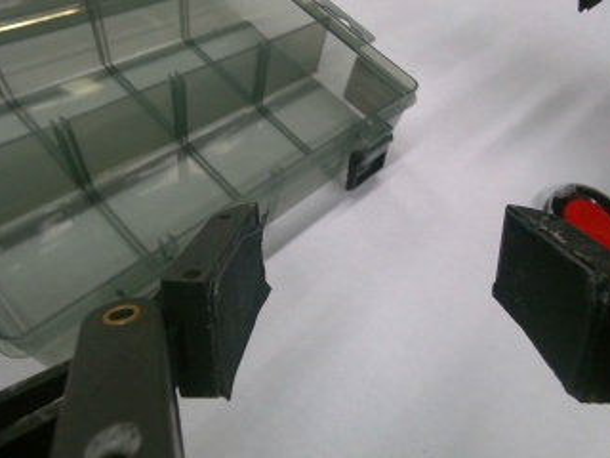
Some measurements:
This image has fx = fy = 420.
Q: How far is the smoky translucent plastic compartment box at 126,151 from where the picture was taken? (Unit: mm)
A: The depth is 191 mm.
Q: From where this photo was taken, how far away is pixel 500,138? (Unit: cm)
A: Estimated at 26.2 cm.
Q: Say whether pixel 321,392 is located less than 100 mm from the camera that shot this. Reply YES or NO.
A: NO
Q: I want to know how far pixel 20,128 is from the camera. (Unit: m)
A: Somewhere near 0.197 m.
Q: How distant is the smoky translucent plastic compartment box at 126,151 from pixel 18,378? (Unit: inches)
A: Looks like 3.8 in.
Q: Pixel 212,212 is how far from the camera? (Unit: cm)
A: It's 19.2 cm away.
